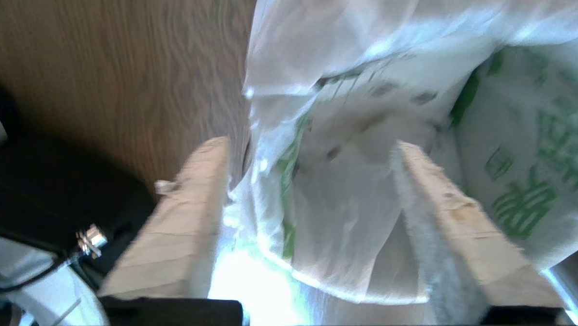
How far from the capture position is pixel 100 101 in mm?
490

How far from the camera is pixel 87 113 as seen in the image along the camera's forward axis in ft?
1.651

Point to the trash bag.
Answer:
[362,89]

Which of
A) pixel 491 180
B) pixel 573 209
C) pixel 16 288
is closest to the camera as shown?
pixel 573 209

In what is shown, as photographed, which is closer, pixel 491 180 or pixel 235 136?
pixel 491 180

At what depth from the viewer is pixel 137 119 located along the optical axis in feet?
1.668

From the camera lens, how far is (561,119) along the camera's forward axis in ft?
0.638

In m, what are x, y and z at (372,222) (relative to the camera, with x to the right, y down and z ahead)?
(0.066, 0.048, 0.249)

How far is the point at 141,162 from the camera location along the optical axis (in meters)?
0.560

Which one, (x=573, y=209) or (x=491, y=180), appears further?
(x=491, y=180)

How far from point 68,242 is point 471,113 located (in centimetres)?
44.9

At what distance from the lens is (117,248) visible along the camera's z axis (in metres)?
0.403

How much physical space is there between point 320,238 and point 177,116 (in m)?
0.359

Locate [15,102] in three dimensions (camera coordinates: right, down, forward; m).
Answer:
(-0.441, -0.097, 0.492)

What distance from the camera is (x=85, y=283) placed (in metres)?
0.384

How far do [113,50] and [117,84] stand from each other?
0.051m

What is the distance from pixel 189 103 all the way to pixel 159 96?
47 mm

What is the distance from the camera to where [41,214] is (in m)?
0.359
